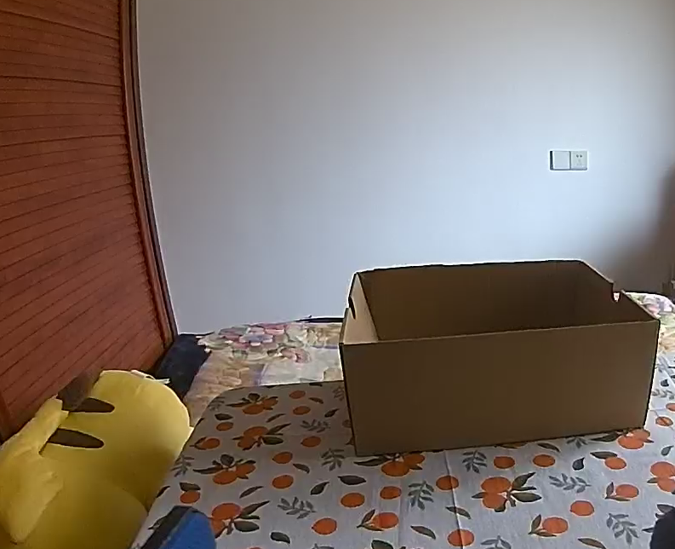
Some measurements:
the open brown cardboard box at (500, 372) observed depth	45 centimeters
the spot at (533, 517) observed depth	37 centimeters
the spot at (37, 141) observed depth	86 centimeters
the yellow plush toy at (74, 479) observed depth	59 centimeters
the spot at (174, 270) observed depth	238 centimeters
